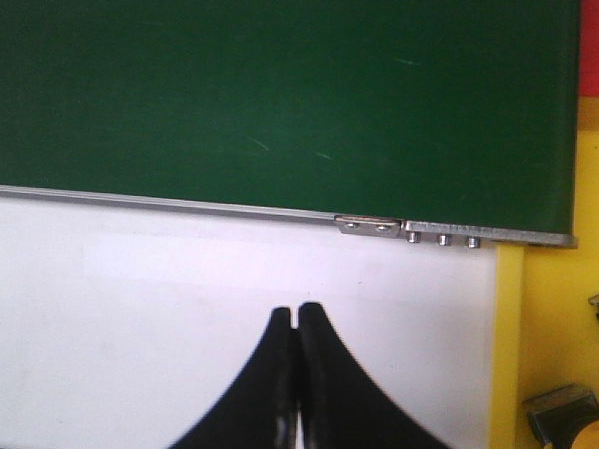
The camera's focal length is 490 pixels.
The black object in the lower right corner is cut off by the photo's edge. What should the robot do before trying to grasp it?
Move to see it fully
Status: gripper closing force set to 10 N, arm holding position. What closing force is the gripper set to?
The gripper's closing force is set to 10 N.
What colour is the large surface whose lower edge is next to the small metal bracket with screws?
Green
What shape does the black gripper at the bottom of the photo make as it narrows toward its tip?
A triangle or arrowhead
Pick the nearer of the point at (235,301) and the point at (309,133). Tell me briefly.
The point at (309,133) is nearer the lens.
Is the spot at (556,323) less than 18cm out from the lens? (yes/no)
No.
